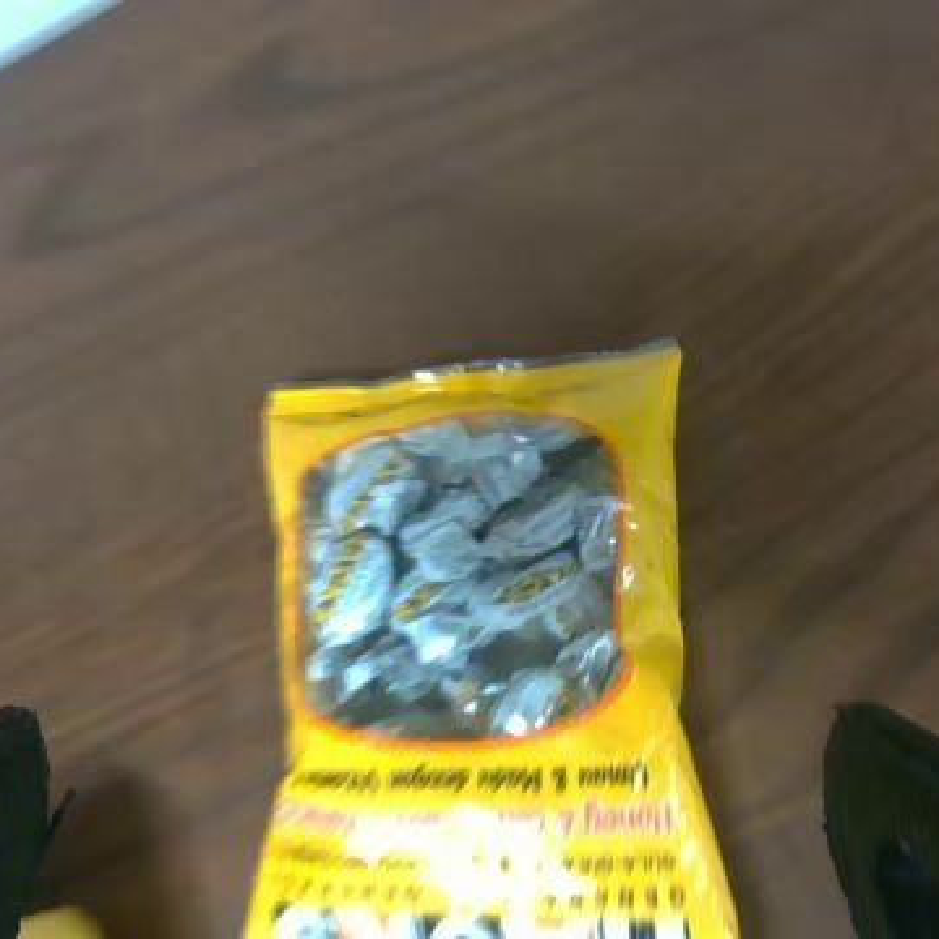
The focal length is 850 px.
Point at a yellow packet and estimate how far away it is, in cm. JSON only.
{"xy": [491, 817], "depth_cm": 17.8}
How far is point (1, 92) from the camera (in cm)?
32.8
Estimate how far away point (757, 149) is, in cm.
23.5
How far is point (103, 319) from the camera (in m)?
0.280
